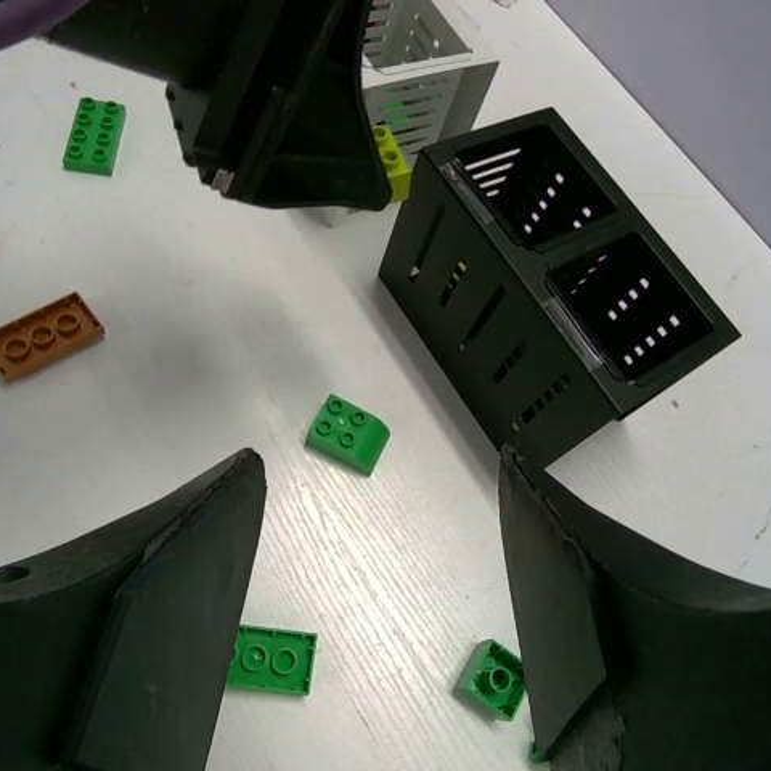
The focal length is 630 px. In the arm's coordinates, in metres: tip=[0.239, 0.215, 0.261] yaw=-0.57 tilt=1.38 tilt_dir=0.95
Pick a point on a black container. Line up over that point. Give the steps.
Black container: pixel (554, 305)
Where the gripper would land: (290, 617)
Error right in the picture ≈ 0.114 m
Error up in the picture ≈ 0.144 m
Picture right, in the arm's axes = (cos(yaw), sin(yaw)) = (cos(-0.57), sin(-0.57)) = (0.842, -0.540)
Picture up, in the arm's axes = (-sin(yaw), cos(yaw)) = (0.540, 0.842)
Move = error right · picture right + error up · picture up = 0.114 · (0.842, -0.540) + 0.144 · (0.540, 0.842) = (0.174, 0.060) m
New position = tip + move = (0.239, 0.215) + (0.174, 0.060) = (0.413, 0.275) m
Distance to move = √(0.174² + 0.060²) = 0.184 m
Lined up already (within 0.02 m)? 0.184 ≥ 0.02, so no
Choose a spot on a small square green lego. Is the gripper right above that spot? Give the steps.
Small square green lego: pixel (490, 683)
Where the gripper would land: (290, 617)
Error right in the picture ≈ 0.113 m
Error up in the picture ≈ -0.033 m
Picture right, in the arm's axes = (cos(yaw), sin(yaw)) = (cos(-0.57), sin(-0.57)) = (0.842, -0.540)
Picture up, in the arm's axes = (-sin(yaw), cos(yaw)) = (0.540, 0.842)
Move = error right · picture right + error up · picture up = 0.113 · (0.842, -0.540) + (-0.033) · (0.540, 0.842) = (0.077, -0.089) m
New position = tip + move = (0.239, 0.215) + (0.077, -0.089) = (0.316, 0.126) m
Distance to move = √(0.077² + (-0.089)²) = 0.118 m
Lined up (within 0.02 m)? 0.118 ≥ 0.02, so no
